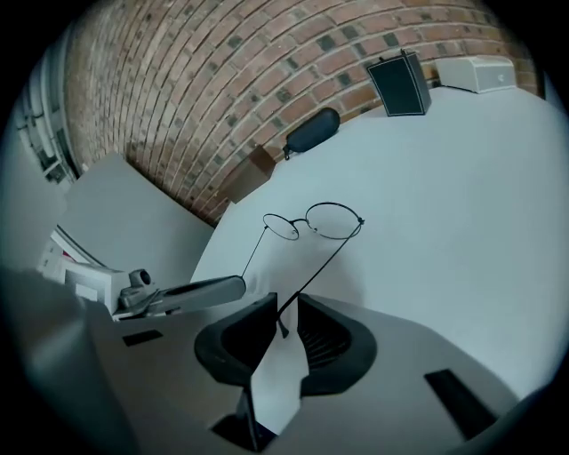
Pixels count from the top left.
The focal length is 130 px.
By how much does the camera's distance to the spot at pixel 245,277 exceed its distance to the spot at pixel 187,300 (m)? 0.14
By how much does the camera's distance to the spot at pixel 218,221 exceed its distance to the spot at pixel 299,159 (m)? 0.50
By how much does the camera's distance to the spot at pixel 300,199 exceed its distance to the spot at pixel 400,169 (m)? 0.11
Depth reading at the spot at pixel 380,259 (m)? 0.11
Now find how far the spot at pixel 380,259 is from the spot at pixel 218,221. Answer in m. 0.94
How far is the spot at pixel 187,300 away from the spot at pixel 245,277 (m)? 0.14
